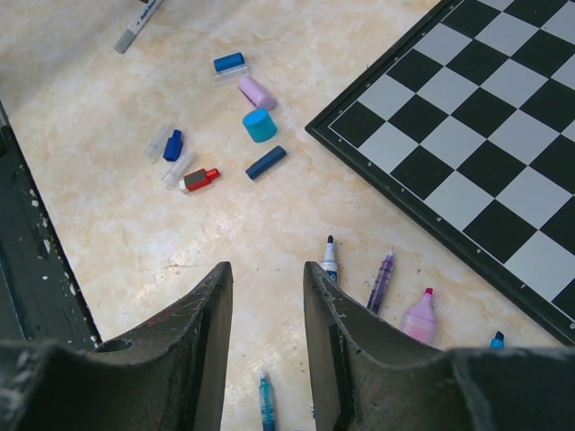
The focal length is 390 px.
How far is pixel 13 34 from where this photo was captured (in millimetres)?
564

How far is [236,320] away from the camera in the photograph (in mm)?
327

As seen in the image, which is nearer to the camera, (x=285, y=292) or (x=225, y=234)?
(x=285, y=292)

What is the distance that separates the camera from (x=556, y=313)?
0.835 feet

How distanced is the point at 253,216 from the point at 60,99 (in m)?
0.324

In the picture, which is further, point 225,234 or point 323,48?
point 323,48

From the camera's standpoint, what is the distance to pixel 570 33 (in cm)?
32.0

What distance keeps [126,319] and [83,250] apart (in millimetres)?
94

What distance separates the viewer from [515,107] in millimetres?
310

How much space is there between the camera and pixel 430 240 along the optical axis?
311 millimetres

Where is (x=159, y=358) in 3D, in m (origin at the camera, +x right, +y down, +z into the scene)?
(-0.020, 0.023, 0.061)

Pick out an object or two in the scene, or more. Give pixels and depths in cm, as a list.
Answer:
- chessboard (526, 135): 30.0 cm

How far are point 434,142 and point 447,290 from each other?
11.8cm

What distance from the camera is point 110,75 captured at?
476mm

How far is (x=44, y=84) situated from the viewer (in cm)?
50.3

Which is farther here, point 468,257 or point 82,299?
point 82,299

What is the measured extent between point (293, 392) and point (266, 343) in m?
0.043

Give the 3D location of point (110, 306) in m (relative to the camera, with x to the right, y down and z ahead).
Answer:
(-0.168, 0.086, 0.362)
